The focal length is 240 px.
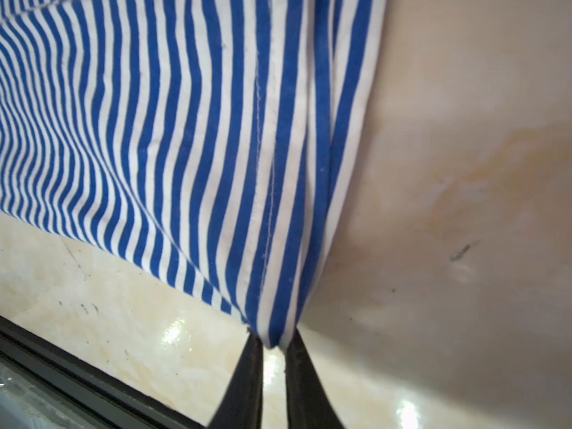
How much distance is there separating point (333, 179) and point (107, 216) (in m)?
0.121

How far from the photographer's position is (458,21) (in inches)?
2.57

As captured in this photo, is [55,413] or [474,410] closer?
[474,410]

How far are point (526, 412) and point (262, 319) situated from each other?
0.302ft

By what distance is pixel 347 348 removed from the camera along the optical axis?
104 millimetres

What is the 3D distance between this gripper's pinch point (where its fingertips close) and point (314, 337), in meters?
0.022

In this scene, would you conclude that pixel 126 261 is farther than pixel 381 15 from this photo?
Yes

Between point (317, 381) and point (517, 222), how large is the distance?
72mm

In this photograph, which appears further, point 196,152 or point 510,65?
point 196,152

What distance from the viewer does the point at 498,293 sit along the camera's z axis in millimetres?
80

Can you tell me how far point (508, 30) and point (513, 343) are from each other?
86 millimetres

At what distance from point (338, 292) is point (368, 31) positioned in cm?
8.4

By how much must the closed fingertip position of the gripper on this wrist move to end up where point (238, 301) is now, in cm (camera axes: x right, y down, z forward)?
(-1.5, -1.1, 1.0)

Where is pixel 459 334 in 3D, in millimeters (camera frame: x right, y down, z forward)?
(59, 38, 87)

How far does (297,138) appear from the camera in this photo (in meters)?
0.081

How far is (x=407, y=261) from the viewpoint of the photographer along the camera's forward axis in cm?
8.6

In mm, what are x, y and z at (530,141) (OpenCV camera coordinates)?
(65, -18, 67)

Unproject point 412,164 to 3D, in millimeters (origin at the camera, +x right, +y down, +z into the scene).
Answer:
(40, -15, 78)

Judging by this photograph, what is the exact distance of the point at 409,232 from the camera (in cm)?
8.4

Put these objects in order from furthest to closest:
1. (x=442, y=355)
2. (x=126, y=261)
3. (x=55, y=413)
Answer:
(x=55, y=413), (x=126, y=261), (x=442, y=355)

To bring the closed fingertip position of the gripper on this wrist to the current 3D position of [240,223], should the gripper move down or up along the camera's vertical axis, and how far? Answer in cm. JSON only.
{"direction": "up", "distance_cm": 4.3}

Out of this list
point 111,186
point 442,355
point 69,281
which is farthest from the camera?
point 69,281

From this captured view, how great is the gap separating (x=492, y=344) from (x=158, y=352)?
0.553ft

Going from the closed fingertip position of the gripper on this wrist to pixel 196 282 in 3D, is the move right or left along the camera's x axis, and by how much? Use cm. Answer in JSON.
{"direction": "left", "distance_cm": 3.9}

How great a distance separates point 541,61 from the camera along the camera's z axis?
0.205ft

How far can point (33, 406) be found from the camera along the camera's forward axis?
239 mm

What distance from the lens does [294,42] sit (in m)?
0.073
